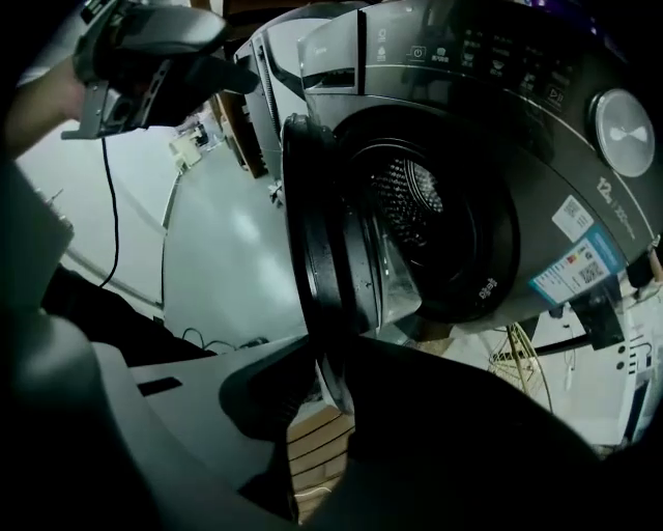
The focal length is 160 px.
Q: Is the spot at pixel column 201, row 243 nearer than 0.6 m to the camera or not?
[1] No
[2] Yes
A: [1]
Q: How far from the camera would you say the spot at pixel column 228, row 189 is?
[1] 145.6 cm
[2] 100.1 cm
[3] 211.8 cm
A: [1]
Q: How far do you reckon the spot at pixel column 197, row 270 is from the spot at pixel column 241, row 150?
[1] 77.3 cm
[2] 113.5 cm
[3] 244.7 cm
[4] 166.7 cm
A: [2]
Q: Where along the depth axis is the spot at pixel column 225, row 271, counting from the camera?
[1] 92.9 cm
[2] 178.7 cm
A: [1]
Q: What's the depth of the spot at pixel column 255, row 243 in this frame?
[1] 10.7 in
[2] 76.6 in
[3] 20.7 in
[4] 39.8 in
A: [4]
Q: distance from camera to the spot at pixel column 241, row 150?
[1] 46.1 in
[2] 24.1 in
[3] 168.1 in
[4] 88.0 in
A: [1]
